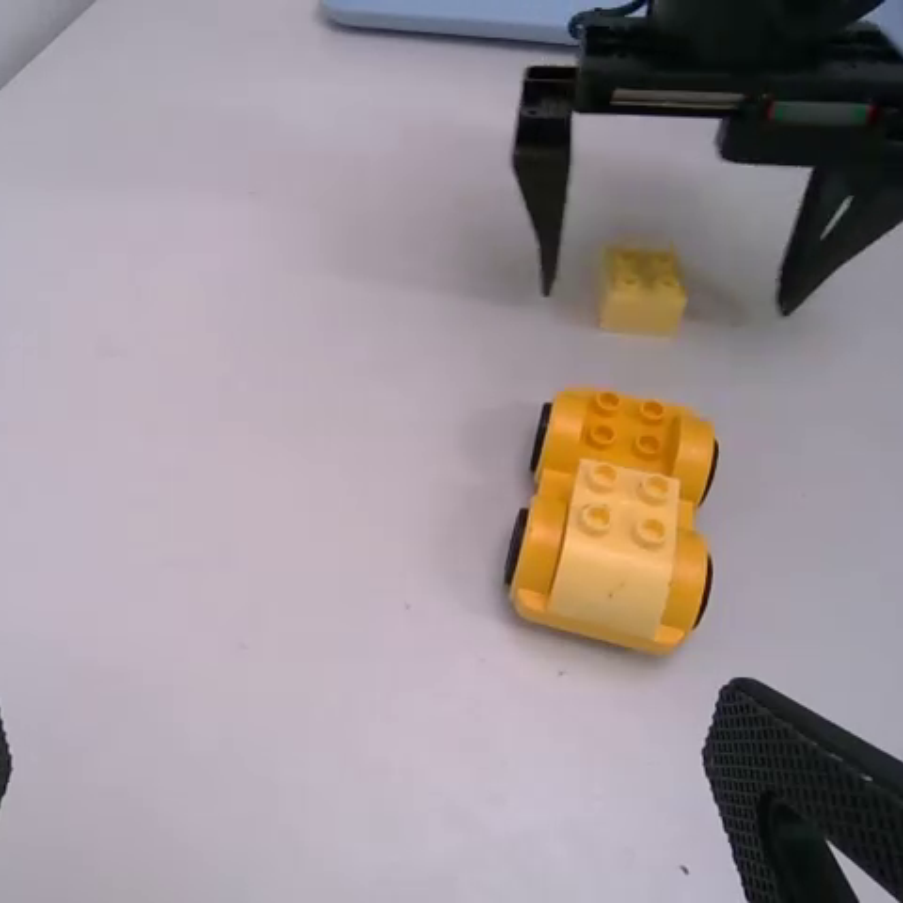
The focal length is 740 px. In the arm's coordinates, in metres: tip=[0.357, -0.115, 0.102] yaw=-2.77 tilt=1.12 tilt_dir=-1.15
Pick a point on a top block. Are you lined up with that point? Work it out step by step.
Top block: pixel (616, 567)
Spot straight below the gripper: (413, 885)
Error right in the picture ≈ 0.065 m
Error up in the picture ≈ 0.077 m
Picture right, in the arm's axes = (cos(yaw), sin(yaw)) = (cos(-2.77), sin(-2.77)) = (-0.932, -0.363)
Picture up, in the arm's axes = (-sin(yaw), cos(yaw)) = (0.363, -0.932)
Move = error right * picture right + error up * picture up = 0.065 * (-0.932, -0.363) + 0.077 * (0.363, -0.932) = (-0.033, -0.095) m
New position = tip + move = (0.357, -0.115) + (-0.033, -0.095) = (0.324, -0.210) m
Distance to move = sqrt((-0.033)^2 + (-0.095)^2) = 0.101 m
Lined up (within 0.02 m)? 0.101 >= 0.02, so no
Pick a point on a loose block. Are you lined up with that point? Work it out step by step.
Loose block: pixel (640, 294)
Spot straight below the gripper: (413, 885)
Error right in the picture ≈ 0.109 m
Error up in the picture ≈ 0.213 m
Picture right, in the arm's axes = (cos(yaw), sin(yaw)) = (cos(-2.77), sin(-2.77)) = (-0.932, -0.363)
Picture up, in the arm's axes = (-sin(yaw), cos(yaw)) = (0.363, -0.932)
Move = error right * picture right + error up * picture up = 0.109 * (-0.932, -0.363) + 0.213 * (0.363, -0.932) = (-0.024, -0.238) m
New position = tip + move = (0.357, -0.115) + (-0.024, -0.238) = (0.333, -0.353) m
Distance to move = sqrt((-0.024)^2 + (-0.238)^2) = 0.239 m
Lined up (within 0.02 m)? 0.239 >= 0.02, so no
